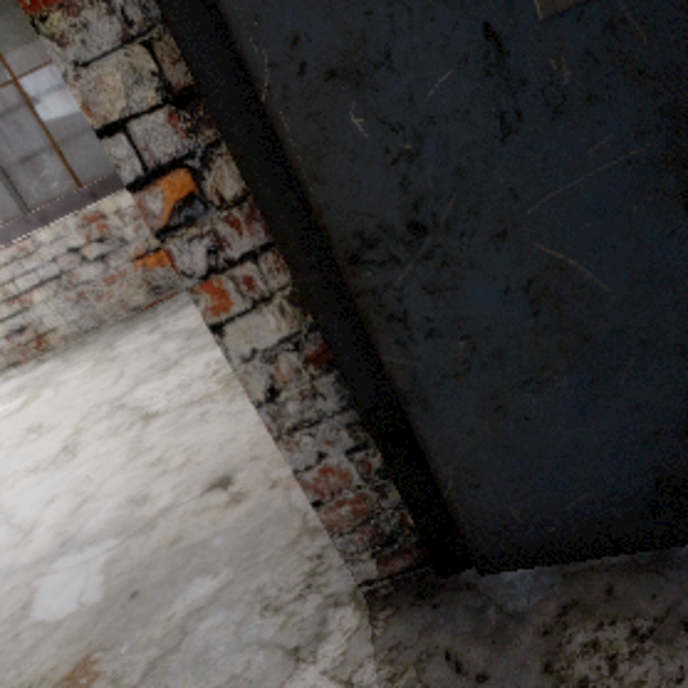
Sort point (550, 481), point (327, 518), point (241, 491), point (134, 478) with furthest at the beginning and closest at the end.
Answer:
point (134, 478)
point (241, 491)
point (327, 518)
point (550, 481)

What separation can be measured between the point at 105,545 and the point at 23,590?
31 cm

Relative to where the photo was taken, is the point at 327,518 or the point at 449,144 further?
the point at 327,518

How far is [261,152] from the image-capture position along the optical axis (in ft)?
4.93

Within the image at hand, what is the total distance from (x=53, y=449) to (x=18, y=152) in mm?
17401

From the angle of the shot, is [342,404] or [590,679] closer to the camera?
[590,679]

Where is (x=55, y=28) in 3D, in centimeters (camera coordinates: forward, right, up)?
(145, -46, 49)

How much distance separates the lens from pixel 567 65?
50.1 inches

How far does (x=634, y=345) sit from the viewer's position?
144cm

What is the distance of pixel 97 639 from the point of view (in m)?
2.28

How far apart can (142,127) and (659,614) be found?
52.4 inches

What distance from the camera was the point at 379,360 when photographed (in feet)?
5.41

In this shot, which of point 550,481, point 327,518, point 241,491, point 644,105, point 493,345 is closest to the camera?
point 644,105

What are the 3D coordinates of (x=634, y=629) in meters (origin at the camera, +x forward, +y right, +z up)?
(1.47, 0.59, -0.58)

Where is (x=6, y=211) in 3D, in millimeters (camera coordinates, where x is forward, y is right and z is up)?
(20015, -7675, 2781)

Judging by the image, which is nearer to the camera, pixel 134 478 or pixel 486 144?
pixel 486 144

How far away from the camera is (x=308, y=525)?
7.68ft

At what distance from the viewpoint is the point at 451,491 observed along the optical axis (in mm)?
1714

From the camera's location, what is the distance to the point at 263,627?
6.55ft

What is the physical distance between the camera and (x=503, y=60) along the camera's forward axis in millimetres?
1296

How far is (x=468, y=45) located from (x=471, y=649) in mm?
1151

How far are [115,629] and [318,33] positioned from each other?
5.70 ft

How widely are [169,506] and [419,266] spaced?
1.72 m
